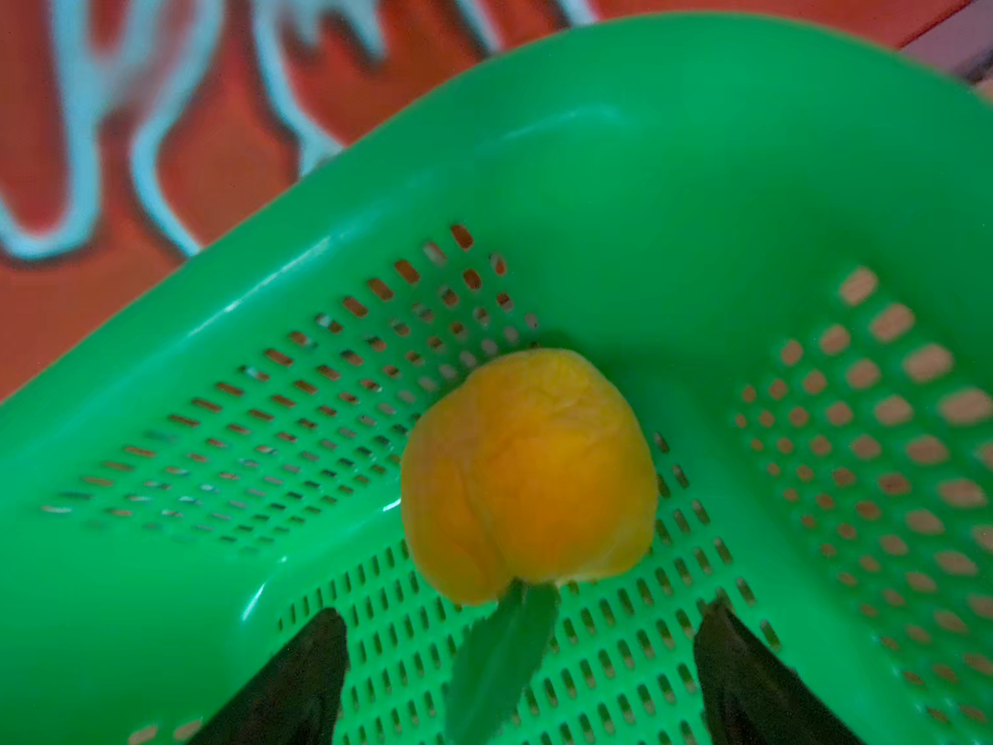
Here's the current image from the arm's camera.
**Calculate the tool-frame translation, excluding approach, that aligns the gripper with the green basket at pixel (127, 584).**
5.0 in left, 1.1 in down

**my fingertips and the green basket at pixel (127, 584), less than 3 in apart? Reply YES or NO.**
NO

